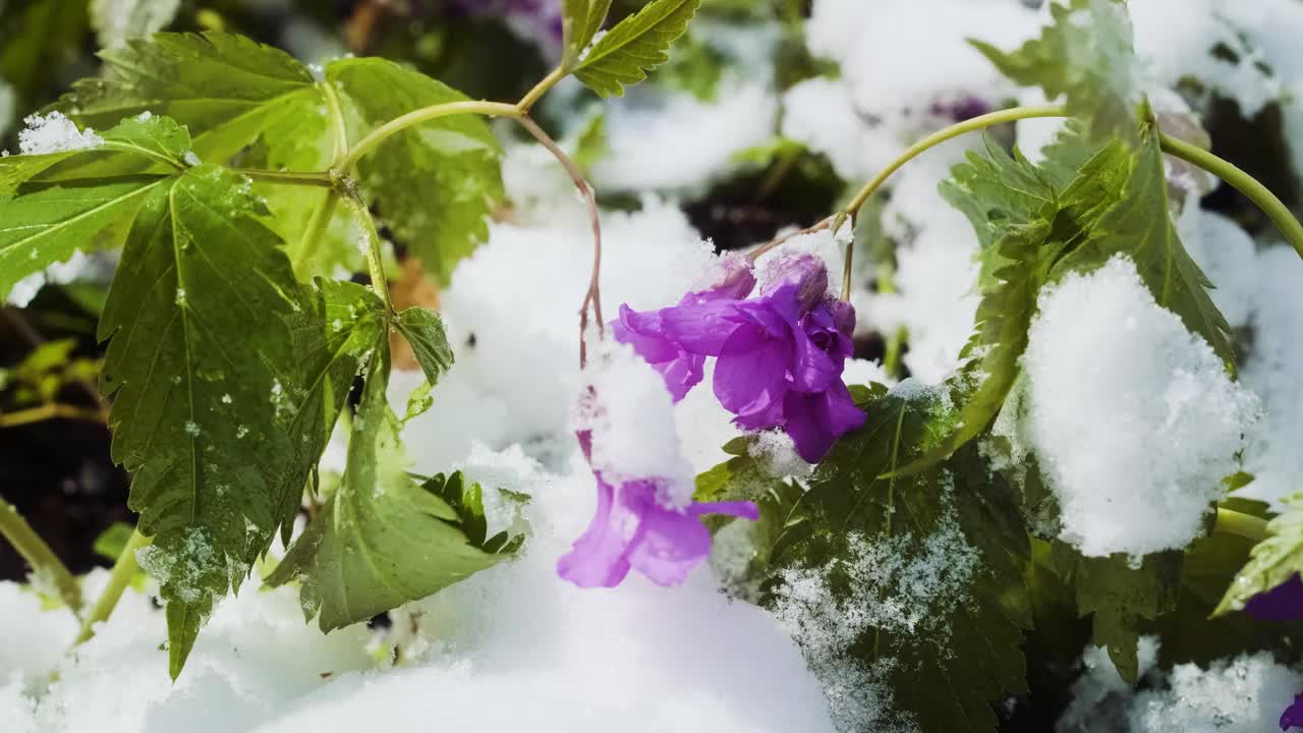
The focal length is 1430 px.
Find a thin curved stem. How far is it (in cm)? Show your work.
Pixel: (596, 222)
Edges: (528, 115), (585, 362)
Size in the image = sqrt((585 - 528)**2 + (362 - 115)**2) = 253 px
Real size ~ 3.1 cm
Depth = focal length * real size / size in the image = 1430 * 3.1 / 253 = 17.5 cm
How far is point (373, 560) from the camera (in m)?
0.169
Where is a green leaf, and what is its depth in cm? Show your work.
Pixel: (205, 389)
Edges: (177, 671), (201, 166)
Size in the image = sqrt((201 - 177)**2 + (671 - 166)**2) = 506 px
Real size ~ 5.8 cm
Depth = focal length * real size / size in the image = 1430 * 5.8 / 506 = 16.4 cm
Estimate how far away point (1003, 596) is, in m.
0.171
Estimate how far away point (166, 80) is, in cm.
20.5
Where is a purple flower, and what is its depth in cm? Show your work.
Pixel: (761, 353)
Edges: (620, 309), (863, 413)
Size in the image = sqrt((863 - 620)**2 + (413 - 309)**2) = 264 px
Real size ~ 3.1 cm
Depth = focal length * real size / size in the image = 1430 * 3.1 / 264 = 16.8 cm
